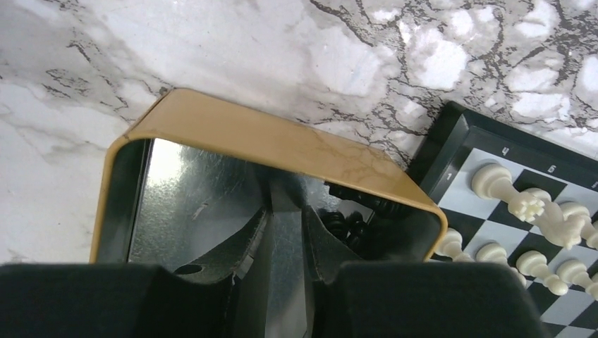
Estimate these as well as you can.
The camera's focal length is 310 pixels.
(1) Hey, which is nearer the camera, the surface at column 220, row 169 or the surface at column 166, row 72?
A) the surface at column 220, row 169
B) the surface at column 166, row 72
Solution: B
